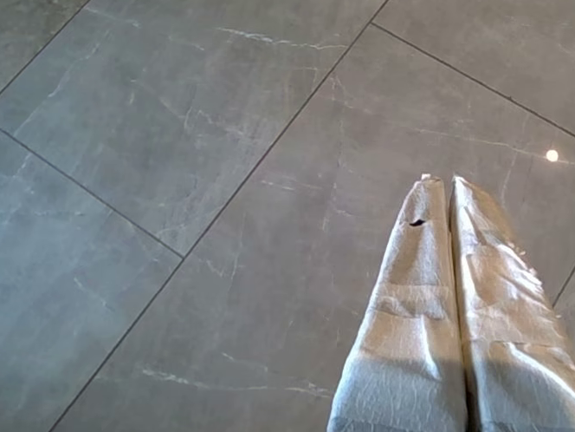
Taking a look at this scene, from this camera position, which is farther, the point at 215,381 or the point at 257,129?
the point at 257,129

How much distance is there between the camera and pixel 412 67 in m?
0.776

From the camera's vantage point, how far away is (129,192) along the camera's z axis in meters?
0.791

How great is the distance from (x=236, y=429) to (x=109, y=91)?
49.5 cm

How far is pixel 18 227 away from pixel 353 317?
454 mm

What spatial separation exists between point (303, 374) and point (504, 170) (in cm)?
36.2

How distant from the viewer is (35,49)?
2.944 ft

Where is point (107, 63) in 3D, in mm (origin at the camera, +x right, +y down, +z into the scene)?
(-250, -217, 866)

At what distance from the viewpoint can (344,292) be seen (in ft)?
2.270

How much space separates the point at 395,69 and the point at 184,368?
0.479 metres

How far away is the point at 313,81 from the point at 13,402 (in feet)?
1.792

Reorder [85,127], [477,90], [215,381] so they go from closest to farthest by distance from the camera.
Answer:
[215,381]
[477,90]
[85,127]

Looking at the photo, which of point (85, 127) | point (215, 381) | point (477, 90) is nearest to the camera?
point (215, 381)

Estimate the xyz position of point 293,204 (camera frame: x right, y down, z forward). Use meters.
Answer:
(0.011, -0.015, 0.743)

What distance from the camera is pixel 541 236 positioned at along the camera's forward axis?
66.3 centimetres

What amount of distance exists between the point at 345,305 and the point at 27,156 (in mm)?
481

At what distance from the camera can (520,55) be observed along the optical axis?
750 millimetres

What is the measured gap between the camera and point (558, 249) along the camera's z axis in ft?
2.147

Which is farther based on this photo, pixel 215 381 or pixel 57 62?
pixel 57 62

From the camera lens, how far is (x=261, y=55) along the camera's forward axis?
32.57 inches

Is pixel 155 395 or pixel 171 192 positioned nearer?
pixel 155 395

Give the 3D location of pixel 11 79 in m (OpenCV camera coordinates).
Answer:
(-0.384, -0.193, 0.885)

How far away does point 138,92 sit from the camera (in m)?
0.840
